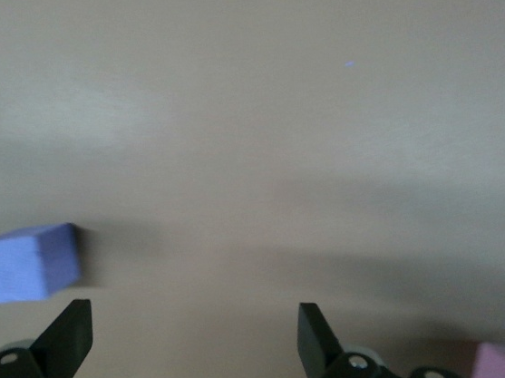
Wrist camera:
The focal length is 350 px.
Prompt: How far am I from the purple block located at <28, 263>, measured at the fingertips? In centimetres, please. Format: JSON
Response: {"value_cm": 21.1}

